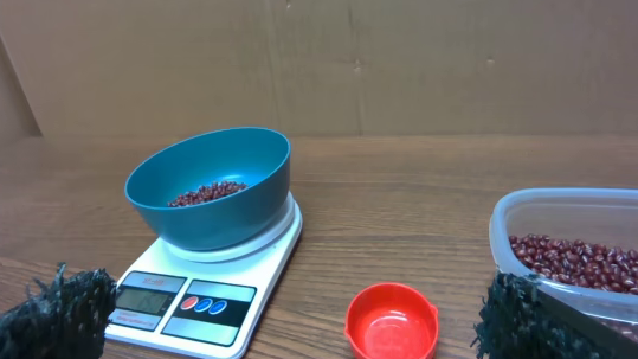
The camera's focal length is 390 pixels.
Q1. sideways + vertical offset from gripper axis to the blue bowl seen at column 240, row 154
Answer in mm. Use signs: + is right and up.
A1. (-77, -126)

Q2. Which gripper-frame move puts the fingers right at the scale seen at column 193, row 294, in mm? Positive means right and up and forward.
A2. (-98, -186, +184)

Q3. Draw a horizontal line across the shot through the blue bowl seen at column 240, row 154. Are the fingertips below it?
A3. yes

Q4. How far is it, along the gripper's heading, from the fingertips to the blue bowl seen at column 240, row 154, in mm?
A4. 350

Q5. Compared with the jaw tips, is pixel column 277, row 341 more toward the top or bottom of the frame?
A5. bottom

